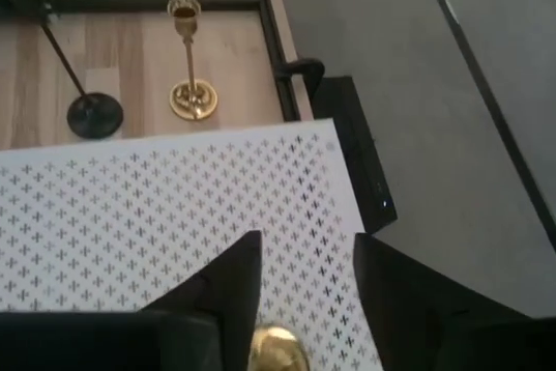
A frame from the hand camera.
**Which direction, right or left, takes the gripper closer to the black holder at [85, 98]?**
Left

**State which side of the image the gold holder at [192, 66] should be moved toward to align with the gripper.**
Right

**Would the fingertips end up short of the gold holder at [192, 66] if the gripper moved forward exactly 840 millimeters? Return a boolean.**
False

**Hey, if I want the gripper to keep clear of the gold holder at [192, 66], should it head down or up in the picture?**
Down

